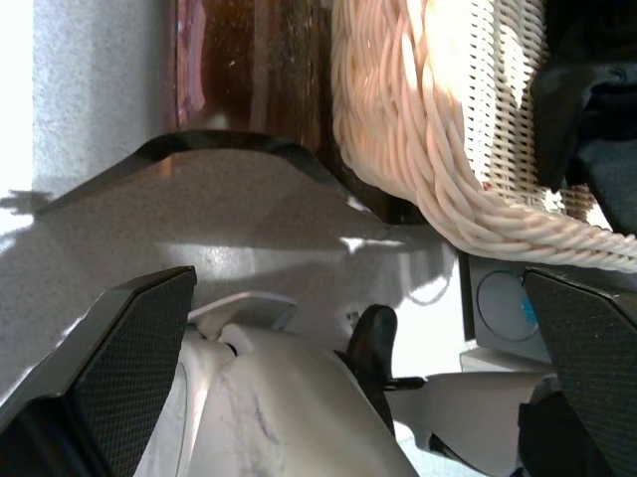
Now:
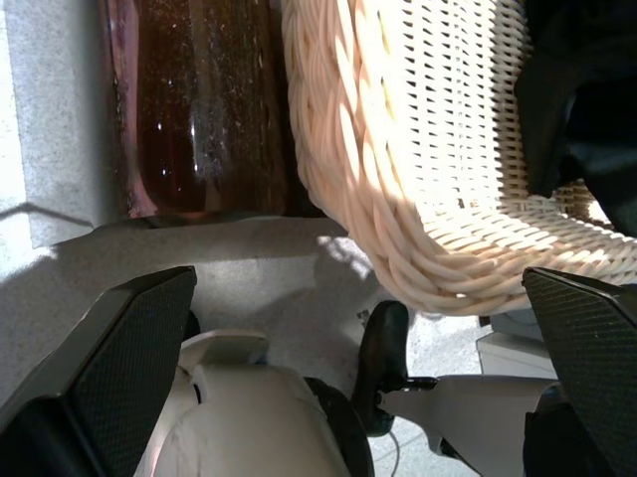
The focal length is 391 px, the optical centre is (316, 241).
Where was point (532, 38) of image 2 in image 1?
[550, 45]
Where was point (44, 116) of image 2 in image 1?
[59, 83]
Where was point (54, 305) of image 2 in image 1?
[46, 271]
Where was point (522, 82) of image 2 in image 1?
[538, 83]
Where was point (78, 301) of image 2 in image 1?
[71, 270]
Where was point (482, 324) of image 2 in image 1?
[467, 338]
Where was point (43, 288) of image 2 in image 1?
[37, 252]
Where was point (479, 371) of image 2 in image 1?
hidden
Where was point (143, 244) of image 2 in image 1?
[143, 221]
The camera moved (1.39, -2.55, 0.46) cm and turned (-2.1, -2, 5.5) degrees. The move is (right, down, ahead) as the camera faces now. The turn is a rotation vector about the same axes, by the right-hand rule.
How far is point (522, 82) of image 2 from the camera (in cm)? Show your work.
In image 1: (538, 83)
Lens distortion: small
Without the rotation = (538, 83) rotated by (2.1, 2, -5.5) degrees = (543, 40)
Disparity in y = 40 - 82 = -42 px
Pixels from centre = 40 - 241 = -201 px
Depth = (focal length * move down - pixels from centre * move ahead) / disparity = (391 * (-2.55) - (-201) * 0.46) / (-42) = (-997.05 - (-92.46)) / (-42) = -904.59 / (-42) = 21.5 cm
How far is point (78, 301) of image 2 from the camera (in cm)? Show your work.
In image 1: (71, 270)
Lens distortion: small
Without the rotation = (71, 270) rotated by (2.1, 2, -5.5) degrees = (93, 277)
Disparity in y = 277 - 301 = -24 px
Pixels from centre = 277 - 241 = 36 px
Depth = (focal length * move down - pixels from centre * move ahead) / disparity = (391 * (-2.55) - 36 * 0.46) / (-24) = (-997.05 - 16.56) / (-24) = -1013.61 / (-24) = 42.2 cm
